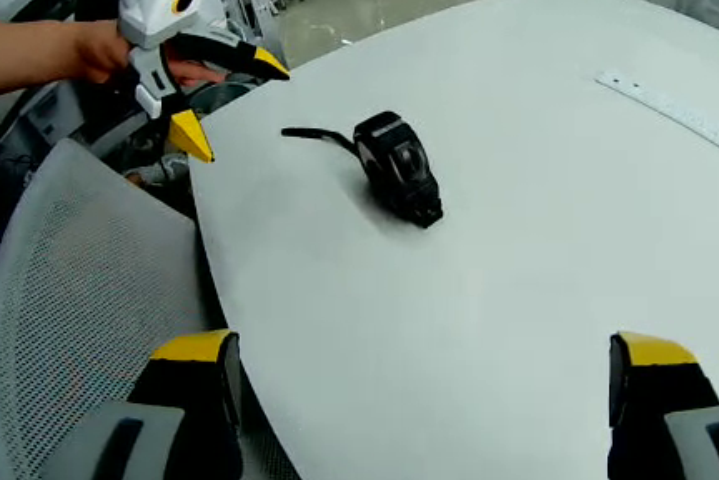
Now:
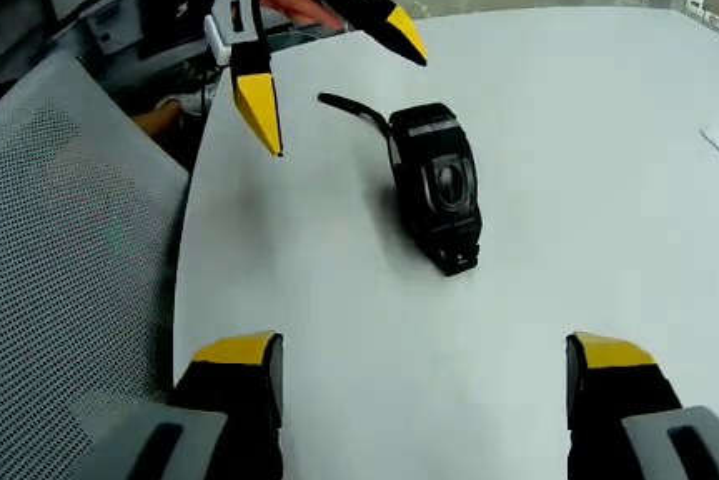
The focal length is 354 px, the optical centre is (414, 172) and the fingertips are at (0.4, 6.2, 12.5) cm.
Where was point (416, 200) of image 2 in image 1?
[389, 180]
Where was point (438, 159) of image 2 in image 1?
[398, 146]
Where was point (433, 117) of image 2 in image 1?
[386, 121]
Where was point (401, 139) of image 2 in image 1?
[369, 141]
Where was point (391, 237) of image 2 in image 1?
[376, 214]
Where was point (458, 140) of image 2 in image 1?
[407, 132]
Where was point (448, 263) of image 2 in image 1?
[423, 218]
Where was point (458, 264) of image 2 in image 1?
[431, 216]
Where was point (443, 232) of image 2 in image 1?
[413, 197]
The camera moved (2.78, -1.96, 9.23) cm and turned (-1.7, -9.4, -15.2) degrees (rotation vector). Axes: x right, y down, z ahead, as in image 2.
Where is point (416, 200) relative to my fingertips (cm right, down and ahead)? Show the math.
Same point in image 1: (389, 180)
Lens distortion: small
With the camera's turn undone = (389, 180) rotated by (1.7, 9.4, 15.2) degrees = (447, 170)
Disparity in x = 447 - 416 = 31 px
Pixels from centre = 447 - 414 = 33 px
Depth = (focal length × move right - pixels from centre × move ahead) / disparity = (354 × 2.78 - 33 × 9.23) / 31 = (984.12 - 304.59) / 31 = 679.53 / 31 = 21.9 cm
Right of the camera = (x - centre x) × depth / focal length = (416 - 414) × 21.9 / 354 = 0.1 cm
Down from the camera = (y - centre y) × depth / focal length = (200 - 172) × 21.9 / 354 = 1.7 cm
From the fingertips = (right, down, depth) - fingertips = (0.1, 1.7, 21.9) - (0.4, 6.2, 12.5) = (-0.3, -4.5, 9.4) cm
Is that point where the fingertips would close? no
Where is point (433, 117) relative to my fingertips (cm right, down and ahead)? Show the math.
Same point in image 1: (386, 121)
Lens distortion: small
With the camera's turn undone = (386, 121) rotated by (1.7, 9.4, 15.2) degrees = (459, 112)
Disparity in x = 459 - 433 = 26 px
Pixels from centre = 459 - 414 = 45 px
Depth = (focal length × move right - pixels from centre × move ahead) / disparity = (354 × 2.78 - 45 × 9.23) / 26 = (984.12 - 415.35) / 26 = 568.77 / 26 = 21.9 cm
Right of the camera = (x - centre x) × depth / focal length = (433 - 414) × 21.9 / 354 = 1.2 cm
Down from the camera = (y - centre y) × depth / focal length = (117 - 172) × 21.9 / 354 = -3.4 cm
From the fingertips = (right, down, depth) - fingertips = (1.2, -3.4, 21.9) - (0.4, 6.2, 12.5) = (0.8, -9.6, 9.4) cm
Is that point where the fingertips would close? no
